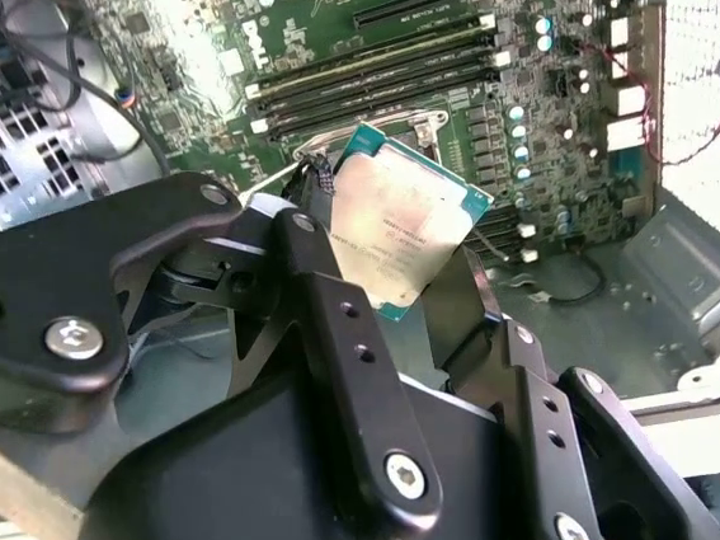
Operator: Camera-wise, the spot at pixel column 450, row 403 or the spot at pixel column 480, row 101, which is closer?
Robot: spot at pixel column 450, row 403
Operator: How far does the spot at pixel column 582, row 283 lie from the point of view of this shot? Give it in cm. Digits only.
Robot: 33.5
Operator: The spot at pixel column 696, row 413 or the spot at pixel column 561, row 102: which one is farther away from the camera?
Robot: spot at pixel column 561, row 102
Operator: Which object has the greater depth, the spot at pixel column 685, row 20 or the spot at pixel column 490, row 177?
Robot: spot at pixel column 490, row 177
Operator: Give the 3D distance separating the spot at pixel column 685, row 20 and the spot at pixel column 582, row 283. Give it in cm. Digits only.
Robot: 16.0
